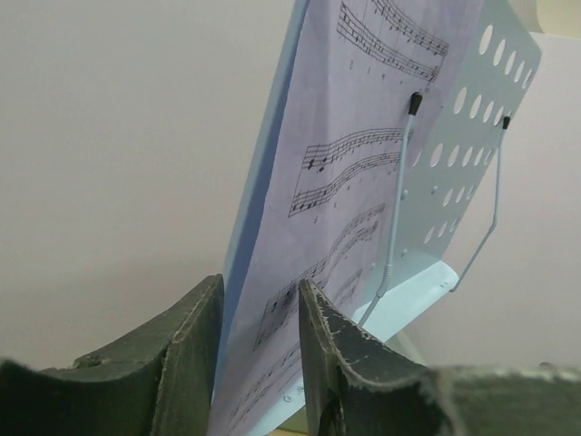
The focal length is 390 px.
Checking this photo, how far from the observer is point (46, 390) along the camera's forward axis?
39mm

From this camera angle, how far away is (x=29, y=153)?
46.3 centimetres

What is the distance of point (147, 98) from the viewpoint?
21.24 inches

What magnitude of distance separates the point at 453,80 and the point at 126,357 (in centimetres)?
27.3

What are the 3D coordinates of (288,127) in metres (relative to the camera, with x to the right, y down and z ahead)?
(-0.001, -0.030, 0.132)

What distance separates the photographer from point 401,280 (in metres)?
0.41

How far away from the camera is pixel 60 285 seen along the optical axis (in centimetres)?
56.4

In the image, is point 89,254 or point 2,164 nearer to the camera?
point 2,164

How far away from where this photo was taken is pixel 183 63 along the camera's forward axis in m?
0.56

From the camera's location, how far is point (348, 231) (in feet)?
0.71

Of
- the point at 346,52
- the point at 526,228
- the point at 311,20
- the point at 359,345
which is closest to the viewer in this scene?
the point at 359,345

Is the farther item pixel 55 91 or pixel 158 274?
pixel 158 274

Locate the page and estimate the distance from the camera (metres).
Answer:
(326, 182), 0.168 metres

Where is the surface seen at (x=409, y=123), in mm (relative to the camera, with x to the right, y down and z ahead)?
(70, -56, 233)

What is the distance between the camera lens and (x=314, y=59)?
0.13 meters

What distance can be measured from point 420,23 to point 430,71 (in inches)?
1.84

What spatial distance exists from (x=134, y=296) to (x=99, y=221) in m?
0.17

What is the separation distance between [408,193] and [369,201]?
0.08 meters
